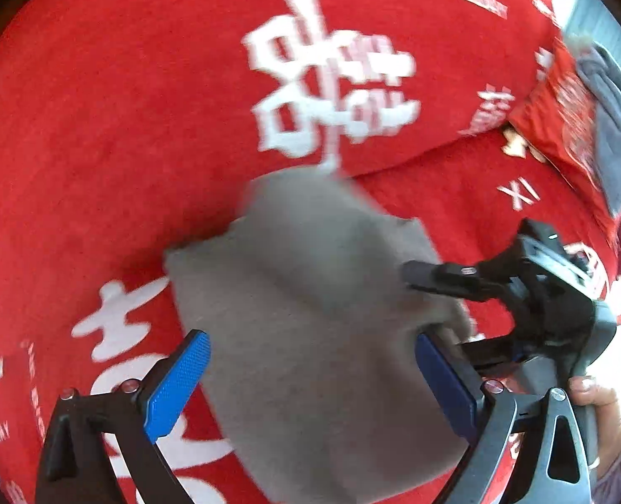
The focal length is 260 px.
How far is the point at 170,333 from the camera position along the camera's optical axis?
0.236m

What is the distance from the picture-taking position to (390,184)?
1.102ft

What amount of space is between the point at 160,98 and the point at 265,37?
94 mm

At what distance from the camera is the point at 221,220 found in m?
0.279

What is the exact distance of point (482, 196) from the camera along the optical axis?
1.125 ft

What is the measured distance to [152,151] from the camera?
17.2 centimetres

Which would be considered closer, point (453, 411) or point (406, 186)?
point (453, 411)

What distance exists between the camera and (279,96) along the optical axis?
193 mm

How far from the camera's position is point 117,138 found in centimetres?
14.5

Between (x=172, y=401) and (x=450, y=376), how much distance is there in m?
0.103

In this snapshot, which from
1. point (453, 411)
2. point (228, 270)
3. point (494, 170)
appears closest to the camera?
point (453, 411)

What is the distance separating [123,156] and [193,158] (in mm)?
65

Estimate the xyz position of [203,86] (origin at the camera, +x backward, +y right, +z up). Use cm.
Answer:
(-15.7, -8.3, 12.9)

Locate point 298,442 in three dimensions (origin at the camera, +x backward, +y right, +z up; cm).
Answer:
(-17.1, -1.0, -15.8)

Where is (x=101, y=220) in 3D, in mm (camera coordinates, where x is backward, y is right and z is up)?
(-187, -204, 32)

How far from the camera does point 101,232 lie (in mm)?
198

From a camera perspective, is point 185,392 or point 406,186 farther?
point 406,186

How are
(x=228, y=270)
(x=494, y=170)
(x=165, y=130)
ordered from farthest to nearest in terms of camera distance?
1. (x=494, y=170)
2. (x=228, y=270)
3. (x=165, y=130)

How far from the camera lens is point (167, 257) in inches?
10.36

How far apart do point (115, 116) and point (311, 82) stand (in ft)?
0.553

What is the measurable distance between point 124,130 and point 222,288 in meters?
0.174

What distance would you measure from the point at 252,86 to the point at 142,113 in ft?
0.302

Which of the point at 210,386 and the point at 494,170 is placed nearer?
the point at 210,386
